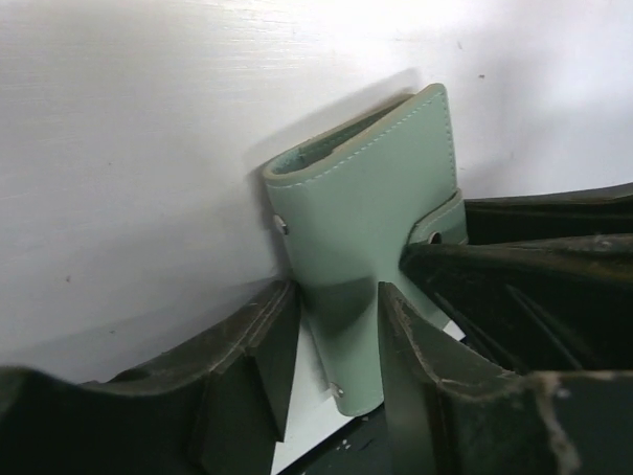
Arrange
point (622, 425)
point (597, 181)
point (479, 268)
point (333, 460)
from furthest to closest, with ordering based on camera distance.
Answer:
point (597, 181), point (333, 460), point (479, 268), point (622, 425)

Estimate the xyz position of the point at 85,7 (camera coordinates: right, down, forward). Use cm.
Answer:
(-4.7, -4.7, 9.5)

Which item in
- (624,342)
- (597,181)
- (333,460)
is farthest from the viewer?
(597,181)

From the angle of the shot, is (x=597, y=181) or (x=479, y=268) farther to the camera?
(x=597, y=181)

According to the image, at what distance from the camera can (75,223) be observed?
10.6cm

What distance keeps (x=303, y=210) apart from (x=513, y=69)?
146mm

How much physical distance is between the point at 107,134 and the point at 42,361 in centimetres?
5.5

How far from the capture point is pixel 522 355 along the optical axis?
138mm

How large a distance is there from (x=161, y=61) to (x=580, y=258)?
0.123 metres

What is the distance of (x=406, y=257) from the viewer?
0.161 m

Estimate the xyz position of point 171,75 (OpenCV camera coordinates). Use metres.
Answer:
(-0.034, -0.038, 0.110)

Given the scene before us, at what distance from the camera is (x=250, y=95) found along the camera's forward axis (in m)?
0.124

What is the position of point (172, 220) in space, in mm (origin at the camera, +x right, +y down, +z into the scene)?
(-37, -4, 121)

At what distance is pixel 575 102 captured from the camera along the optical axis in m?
0.268

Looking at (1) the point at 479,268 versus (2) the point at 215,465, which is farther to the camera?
(1) the point at 479,268

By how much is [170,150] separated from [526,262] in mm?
106

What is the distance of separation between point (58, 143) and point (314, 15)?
76 millimetres

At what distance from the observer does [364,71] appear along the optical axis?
14.9cm

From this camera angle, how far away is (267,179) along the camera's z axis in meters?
0.127

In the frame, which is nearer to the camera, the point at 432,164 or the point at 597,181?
the point at 432,164

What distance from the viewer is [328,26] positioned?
13.4 cm

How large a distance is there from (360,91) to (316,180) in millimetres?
44

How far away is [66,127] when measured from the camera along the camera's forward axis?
9.9 centimetres
